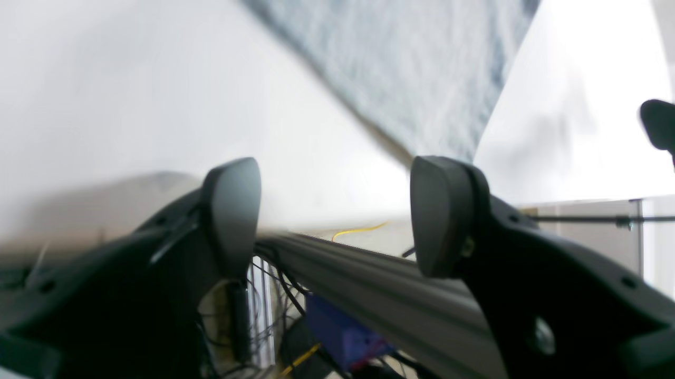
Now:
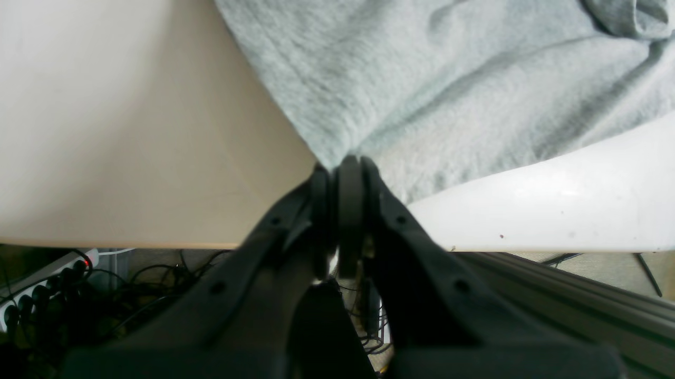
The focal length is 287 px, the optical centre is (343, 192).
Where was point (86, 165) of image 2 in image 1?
out of view
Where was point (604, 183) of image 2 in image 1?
[363, 140]
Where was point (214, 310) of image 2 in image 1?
on the gripper
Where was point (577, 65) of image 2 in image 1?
out of view
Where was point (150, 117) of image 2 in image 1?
out of view
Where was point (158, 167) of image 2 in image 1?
out of view
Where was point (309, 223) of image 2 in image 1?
on the gripper
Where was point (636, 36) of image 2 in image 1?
out of view
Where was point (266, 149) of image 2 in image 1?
out of view
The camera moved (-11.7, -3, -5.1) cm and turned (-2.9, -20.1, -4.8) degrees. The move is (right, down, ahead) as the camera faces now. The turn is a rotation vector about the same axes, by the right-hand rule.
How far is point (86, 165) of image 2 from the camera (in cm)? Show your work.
Match in image 1: out of view, so can't triangulate
Depth by eye ≈ 16.0 cm
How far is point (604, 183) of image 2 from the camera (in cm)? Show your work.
Match in image 1: (363, 140)
Lens distortion: small
Corrected for the turn = (363, 140) rotated by (2.9, 20.1, 4.8) degrees = (478, 126)
Shift in x = 478 - 604 = -126 px
Pixels from centre = 478 - 343 = 135 px
Depth = (focal length × move right - pixels from centre × move ahead) / shift = (287 × (-11.7) - 135 × (-5.1)) / (-126) = (-3357.9 - (-688.5)) / (-126) = -2669.4 / (-126) = 21.2 cm
